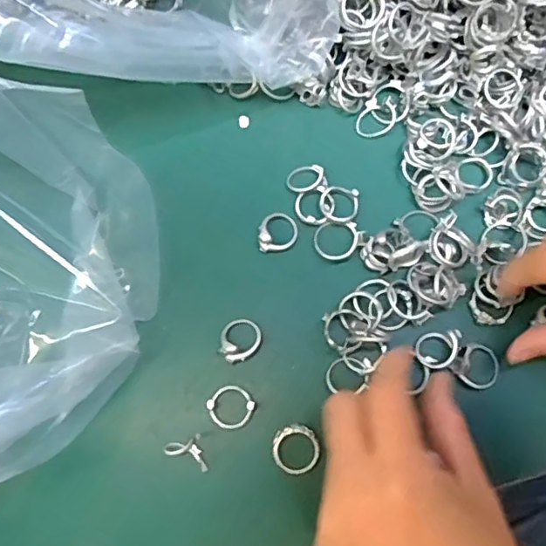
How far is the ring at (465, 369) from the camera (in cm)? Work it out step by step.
Opposite edges: (457, 355), (497, 378)
True span ≈ 2.2 cm
Apparent span = √((497 - 457)² + (378 - 355)²) = 46 px
Focal length ≈ 570 px
Distance from the camera = focal length × true span / apparent span = 570 × 2.2 / 46 = 27.3 cm
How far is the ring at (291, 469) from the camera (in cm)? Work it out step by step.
Opposite edges: (296, 423), (296, 475)
True span ≈ 2.5 cm
Apparent span = 475 - 423 = 52 px
Distance from the camera = focal length × true span / apparent span = 570 × 2.5 / 52 = 27.4 cm
